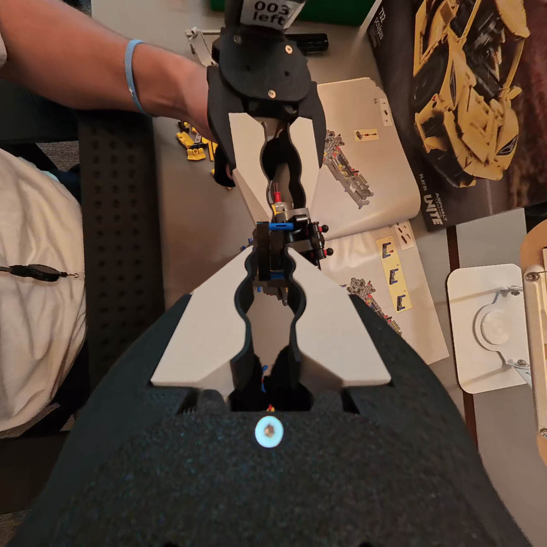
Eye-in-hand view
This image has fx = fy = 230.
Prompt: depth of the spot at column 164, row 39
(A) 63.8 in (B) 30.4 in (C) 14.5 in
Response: (C) 14.5 in

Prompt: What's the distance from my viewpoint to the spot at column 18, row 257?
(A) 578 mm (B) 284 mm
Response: (B) 284 mm

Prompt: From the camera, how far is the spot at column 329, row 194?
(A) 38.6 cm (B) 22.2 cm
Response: (A) 38.6 cm

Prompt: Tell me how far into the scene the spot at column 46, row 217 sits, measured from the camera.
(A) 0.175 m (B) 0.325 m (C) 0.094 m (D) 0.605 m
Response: (B) 0.325 m

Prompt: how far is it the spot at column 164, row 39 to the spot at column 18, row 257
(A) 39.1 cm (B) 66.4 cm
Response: (A) 39.1 cm

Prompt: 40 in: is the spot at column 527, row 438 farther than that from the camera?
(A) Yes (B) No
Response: (B) No

